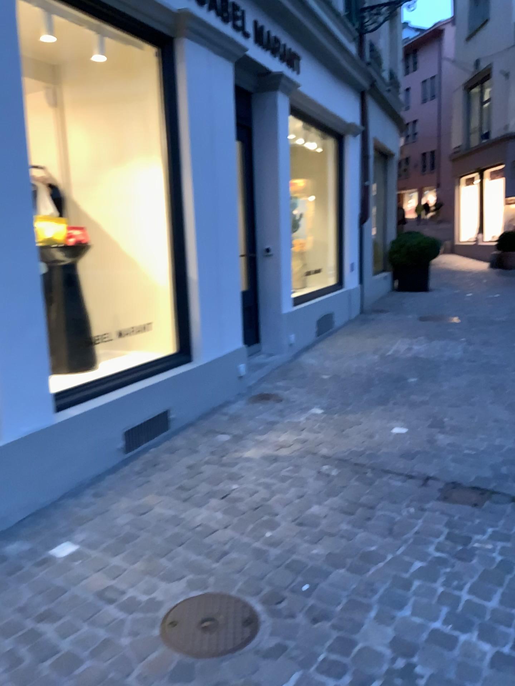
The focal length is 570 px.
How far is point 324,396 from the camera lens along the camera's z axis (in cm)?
438

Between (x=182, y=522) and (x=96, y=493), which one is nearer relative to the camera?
(x=182, y=522)

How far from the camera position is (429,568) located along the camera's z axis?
7.25 ft

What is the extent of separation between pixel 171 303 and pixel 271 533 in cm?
206

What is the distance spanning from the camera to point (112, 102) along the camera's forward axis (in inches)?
161

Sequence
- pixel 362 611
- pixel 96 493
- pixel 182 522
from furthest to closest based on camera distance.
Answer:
pixel 96 493, pixel 182 522, pixel 362 611

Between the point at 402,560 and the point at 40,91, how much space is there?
4.03m

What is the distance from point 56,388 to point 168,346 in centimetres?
127

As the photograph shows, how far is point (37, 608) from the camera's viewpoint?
2031mm

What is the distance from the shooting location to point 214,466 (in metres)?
3.19

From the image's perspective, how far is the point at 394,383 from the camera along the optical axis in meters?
4.69

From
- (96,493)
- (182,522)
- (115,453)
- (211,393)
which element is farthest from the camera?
(211,393)

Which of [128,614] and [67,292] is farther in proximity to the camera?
[67,292]

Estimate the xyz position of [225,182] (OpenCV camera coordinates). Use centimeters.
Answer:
(-23, -115, 432)

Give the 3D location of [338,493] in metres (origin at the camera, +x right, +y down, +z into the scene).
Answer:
(0.40, 0.78, 2.85)

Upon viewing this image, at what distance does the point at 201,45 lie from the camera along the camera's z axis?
3.98 meters

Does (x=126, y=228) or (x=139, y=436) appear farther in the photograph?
(x=126, y=228)

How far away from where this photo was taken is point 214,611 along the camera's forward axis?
1999 mm

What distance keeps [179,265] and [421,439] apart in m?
2.00

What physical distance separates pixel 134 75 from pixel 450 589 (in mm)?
3677

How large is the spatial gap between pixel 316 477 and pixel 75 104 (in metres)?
3.15

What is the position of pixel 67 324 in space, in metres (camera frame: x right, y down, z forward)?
(-1.18, -0.07, 3.59)

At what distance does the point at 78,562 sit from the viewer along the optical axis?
2.30 meters
